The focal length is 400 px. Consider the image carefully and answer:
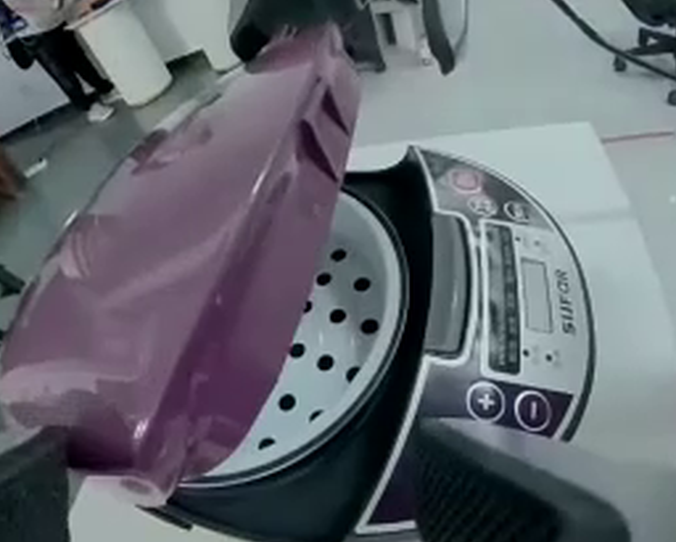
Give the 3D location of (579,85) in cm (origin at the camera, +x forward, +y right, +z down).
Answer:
(176.3, 121.1, -85.2)

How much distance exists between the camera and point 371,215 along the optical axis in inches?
10.54

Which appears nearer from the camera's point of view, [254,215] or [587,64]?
[254,215]

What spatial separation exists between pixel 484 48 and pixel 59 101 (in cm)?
355.9

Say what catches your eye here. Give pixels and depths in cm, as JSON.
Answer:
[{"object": "perforated inner plate", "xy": [341, 337], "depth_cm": 26.2}]

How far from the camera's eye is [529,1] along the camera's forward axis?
2.33 metres

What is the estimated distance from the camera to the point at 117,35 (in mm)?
2089

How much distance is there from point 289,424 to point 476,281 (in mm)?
131

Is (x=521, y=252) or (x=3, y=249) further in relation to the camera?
(x=3, y=249)

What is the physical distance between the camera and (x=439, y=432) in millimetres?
88

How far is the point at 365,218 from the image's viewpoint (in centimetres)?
26.8

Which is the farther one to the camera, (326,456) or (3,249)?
(3,249)

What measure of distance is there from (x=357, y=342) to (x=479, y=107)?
76.59 inches

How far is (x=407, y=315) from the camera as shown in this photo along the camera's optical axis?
21.8 centimetres

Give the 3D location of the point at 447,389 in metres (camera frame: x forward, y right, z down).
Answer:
(0.160, 0.044, 0.047)

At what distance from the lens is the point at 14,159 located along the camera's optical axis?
2.65m

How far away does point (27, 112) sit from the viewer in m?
3.00

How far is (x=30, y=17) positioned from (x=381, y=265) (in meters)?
3.39
